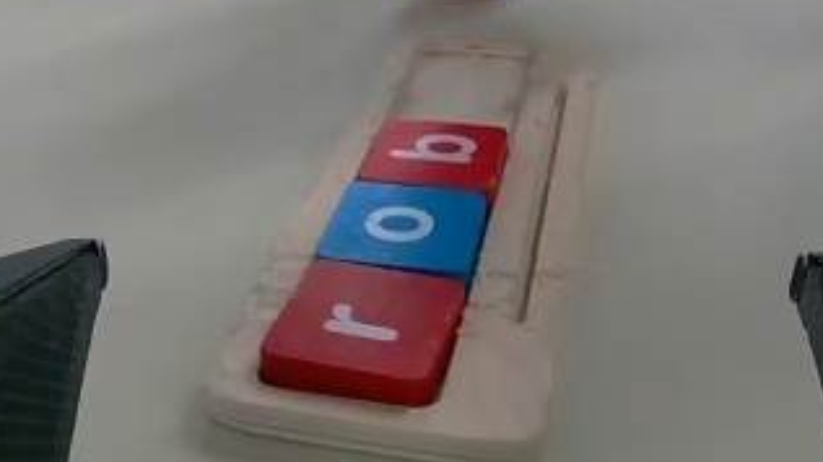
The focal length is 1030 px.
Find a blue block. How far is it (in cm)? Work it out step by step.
Position in the image: (424, 229)
Opposite edges: (335, 213), (481, 239)
Span in the image = sqrt((481 - 335)^2 + (239 - 213)^2) = 148 px
Real span: about 3.3 cm
Depth = focal length * real span / span in the image = 1030 * 3.3 / 148 = 23.0 cm
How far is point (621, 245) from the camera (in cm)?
23.2
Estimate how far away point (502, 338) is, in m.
0.19
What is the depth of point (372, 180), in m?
0.24
